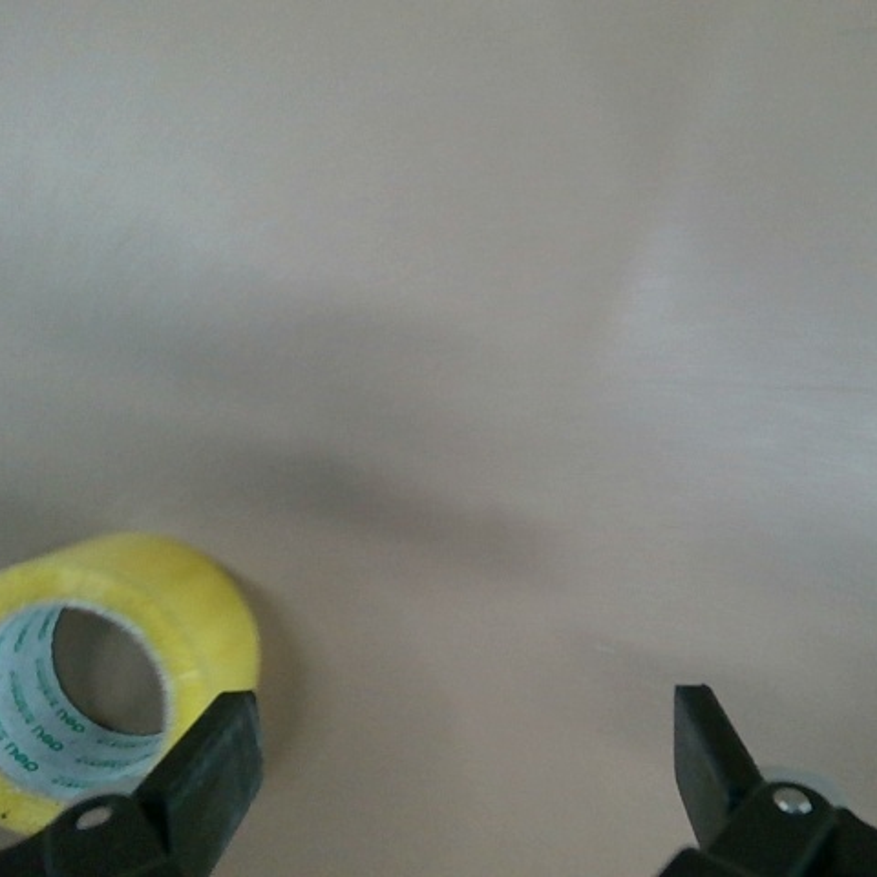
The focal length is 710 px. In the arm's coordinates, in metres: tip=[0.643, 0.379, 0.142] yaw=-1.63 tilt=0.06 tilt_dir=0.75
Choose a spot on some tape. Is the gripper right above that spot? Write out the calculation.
Tape: pixel (19, 750)
Spot straight below the gripper: (500, 555)
Gap right in the image ~ -0.187 m
Gap up in the image ~ -0.066 m
Image right, in the arm's axes = (cos(yaw), sin(yaw)) = (cos(-1.63), sin(-1.63)) = (-0.059, -0.998)
Image up, in the arm's axes = (-sin(yaw), cos(yaw)) = (0.998, -0.059)
Move = gap right * image right + gap up * image up = -0.187 * (-0.059, -0.998) + (-0.066) * (0.998, -0.059) = (-0.055, 0.191) m
Goal = tip + move = (0.643, 0.379) + (-0.055, 0.191) = (0.588, 0.570) m
Distance to move = sqrt((-0.055)**2 + 0.191**2) = 0.199 m
Lined up (within 0.02 m)? 0.199 >= 0.02, so no
